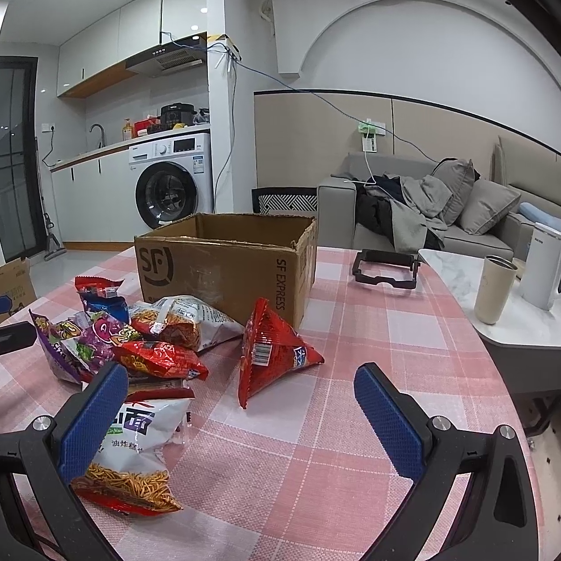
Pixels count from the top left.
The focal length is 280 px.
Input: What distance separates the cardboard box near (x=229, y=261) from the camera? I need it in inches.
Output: 10.1 in
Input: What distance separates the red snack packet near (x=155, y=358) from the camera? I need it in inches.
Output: 7.8 in
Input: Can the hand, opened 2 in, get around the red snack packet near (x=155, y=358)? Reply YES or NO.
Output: YES
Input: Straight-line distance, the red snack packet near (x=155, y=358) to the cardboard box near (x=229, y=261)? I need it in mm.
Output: 113 mm
